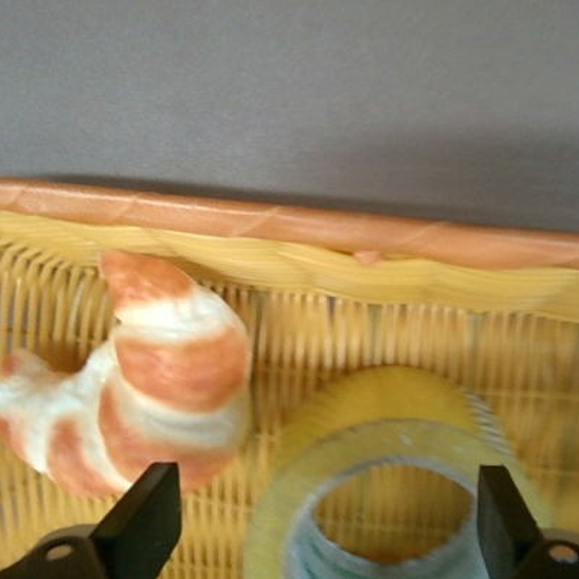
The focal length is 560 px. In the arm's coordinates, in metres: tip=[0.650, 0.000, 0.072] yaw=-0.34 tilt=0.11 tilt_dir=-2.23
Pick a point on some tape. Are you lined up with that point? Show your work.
Tape: pixel (373, 422)
Where the gripper would land: (335, 460)
Offset right in the image ≈ 0.013 m
Offset up in the image ≈ 0.014 m
Image right, in the arm's axes = (cos(yaw), sin(yaw)) = (cos(-0.34), sin(-0.34)) = (0.943, -0.333)
Image up, in the arm's axes = (-sin(yaw), cos(yaw)) = (0.333, 0.943)
Move = offset right * image right + offset up * image up = 0.013 * (0.943, -0.333) + 0.014 * (0.333, 0.943) = (0.017, 0.009) m
Target = tip + move = (0.650, 0.000) + (0.017, 0.009) = (0.667, 0.009) m
Distance to move = sqrt(0.017^2 + 0.009^2) = 0.019 m
Lined up (within 0.02 m)? 0.019 < 0.02, so yes
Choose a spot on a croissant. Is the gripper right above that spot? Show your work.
Croissant: pixel (136, 388)
Where the gripper would land: (335, 460)
Offset right in the image ≈ -0.067 m
Offset up in the image ≈ 0.026 m
Image right, in the arm's axes = (cos(yaw), sin(yaw)) = (cos(-0.34), sin(-0.34)) = (0.943, -0.333)
Image up, in the arm's axes = (-sin(yaw), cos(yaw)) = (0.333, 0.943)
Move = offset right * image right + offset up * image up = -0.067 * (0.943, -0.333) + 0.026 * (0.333, 0.943) = (-0.055, 0.047) m
Target = tip + move = (0.650, 0.000) + (-0.055, 0.047) = (0.595, 0.047) m
Distance to move = sqrt((-0.055)^2 + 0.047^2) = 0.072 m
Lined up (within 0.02 m)? 0.072 >= 0.02, so no
